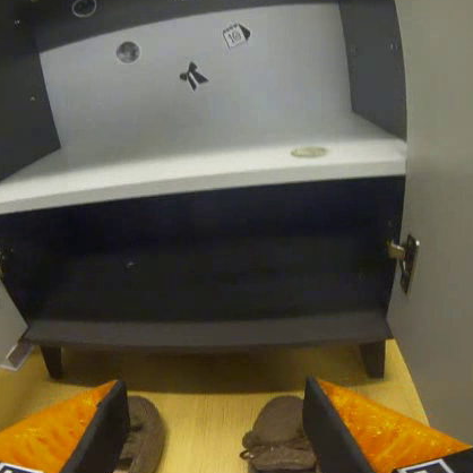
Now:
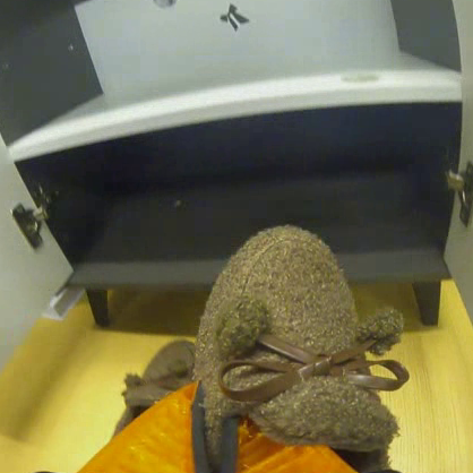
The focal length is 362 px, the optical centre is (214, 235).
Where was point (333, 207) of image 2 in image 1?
[280, 269]
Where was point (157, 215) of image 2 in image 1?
[109, 273]
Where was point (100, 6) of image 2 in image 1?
[64, 55]
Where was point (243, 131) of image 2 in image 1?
[195, 193]
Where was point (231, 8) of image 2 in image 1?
[191, 66]
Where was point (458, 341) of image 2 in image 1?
[402, 391]
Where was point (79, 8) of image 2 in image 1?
[44, 56]
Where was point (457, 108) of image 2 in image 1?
[401, 181]
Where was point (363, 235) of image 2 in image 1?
[309, 298]
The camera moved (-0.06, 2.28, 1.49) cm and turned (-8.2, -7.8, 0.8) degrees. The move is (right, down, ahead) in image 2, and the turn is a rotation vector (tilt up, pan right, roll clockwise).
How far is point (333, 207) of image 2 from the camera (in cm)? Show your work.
Same point in image 1: (280, 269)
Lens distortion: too large to triangulate
Depth ≈ 45.2 cm
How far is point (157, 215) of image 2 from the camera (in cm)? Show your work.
Same point in image 1: (109, 273)
Lens distortion: too large to triangulate
Depth ≈ 52.9 cm
